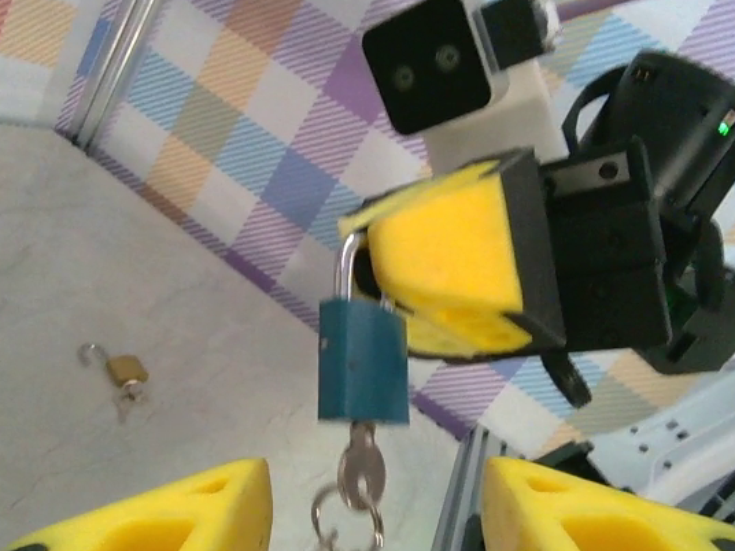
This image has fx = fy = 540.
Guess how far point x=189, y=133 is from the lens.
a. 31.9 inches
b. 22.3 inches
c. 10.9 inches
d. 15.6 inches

a.

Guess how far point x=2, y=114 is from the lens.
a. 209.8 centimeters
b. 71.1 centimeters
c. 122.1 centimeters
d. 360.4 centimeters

b.

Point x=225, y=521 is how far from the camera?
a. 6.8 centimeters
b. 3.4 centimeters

a.

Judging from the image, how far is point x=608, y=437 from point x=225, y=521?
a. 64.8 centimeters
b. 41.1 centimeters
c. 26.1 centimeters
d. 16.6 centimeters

b.

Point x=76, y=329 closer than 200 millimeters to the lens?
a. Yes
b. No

b.

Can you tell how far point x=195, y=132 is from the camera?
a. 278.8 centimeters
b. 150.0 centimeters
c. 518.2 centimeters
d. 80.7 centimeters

d.

